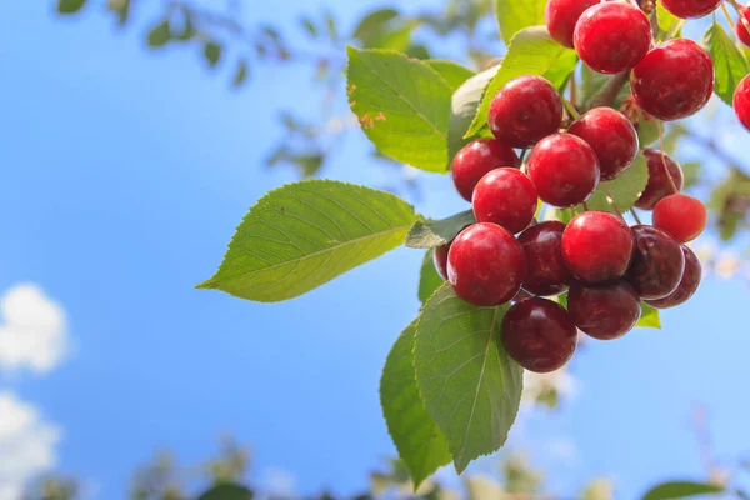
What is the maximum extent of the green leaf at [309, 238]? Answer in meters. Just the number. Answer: 0.056
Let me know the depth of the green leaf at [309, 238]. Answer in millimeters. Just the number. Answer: 258
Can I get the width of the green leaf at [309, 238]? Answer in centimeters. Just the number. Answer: 2.6
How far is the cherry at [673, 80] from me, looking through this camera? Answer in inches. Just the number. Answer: 9.3
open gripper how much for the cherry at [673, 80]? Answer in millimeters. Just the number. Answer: 20
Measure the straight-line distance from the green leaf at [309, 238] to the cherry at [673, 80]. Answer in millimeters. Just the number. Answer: 96
